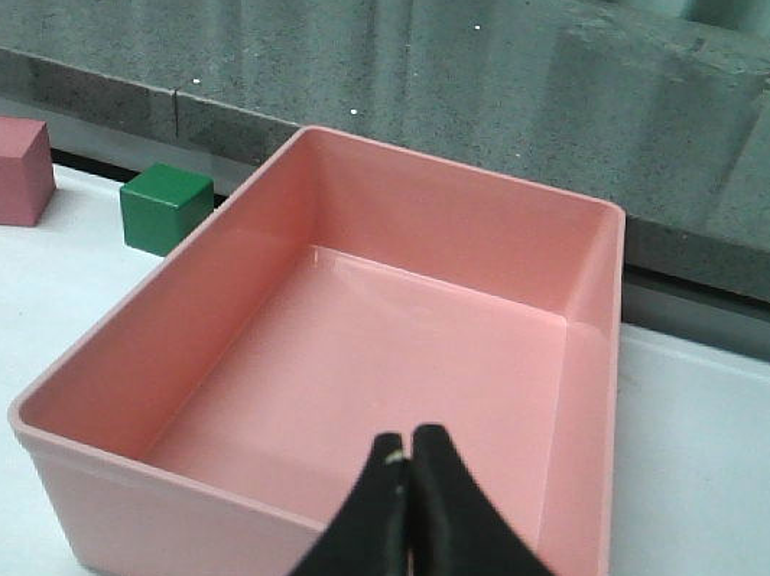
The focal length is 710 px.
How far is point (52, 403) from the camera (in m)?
0.299
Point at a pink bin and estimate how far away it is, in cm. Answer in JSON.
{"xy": [376, 288], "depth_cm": 53.8}
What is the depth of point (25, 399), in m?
0.283
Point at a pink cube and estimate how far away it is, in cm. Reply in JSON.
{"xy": [0, 175], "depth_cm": 51.4}
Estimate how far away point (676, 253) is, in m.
0.510
